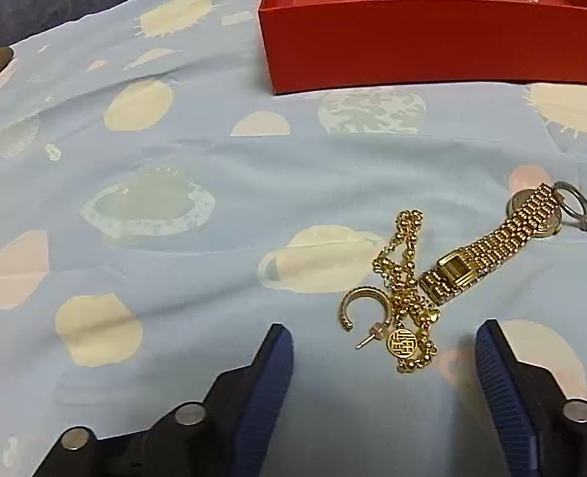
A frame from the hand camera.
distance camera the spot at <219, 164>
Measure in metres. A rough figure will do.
0.18
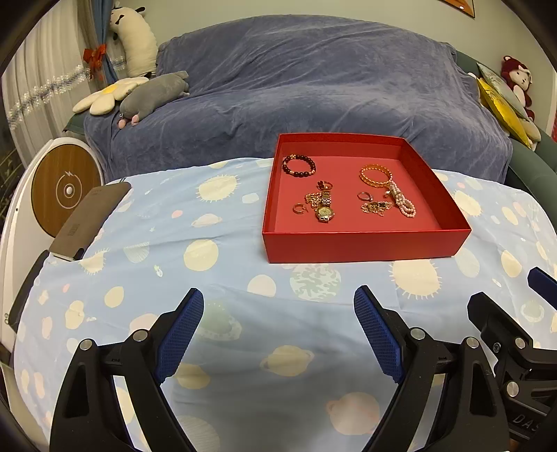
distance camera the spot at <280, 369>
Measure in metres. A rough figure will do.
0.16
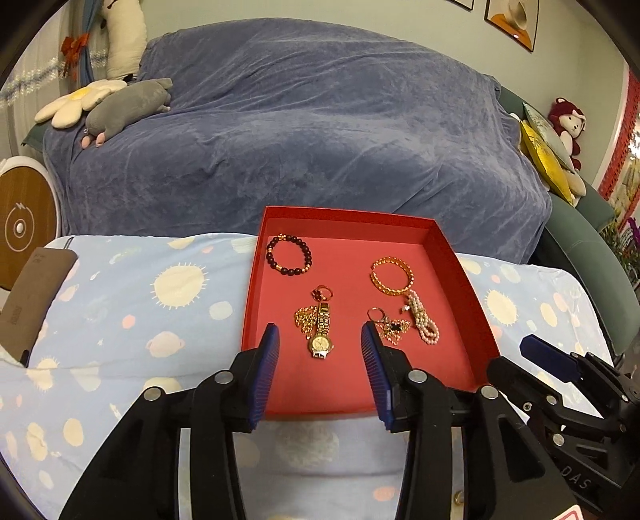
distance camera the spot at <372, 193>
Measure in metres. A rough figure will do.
0.70
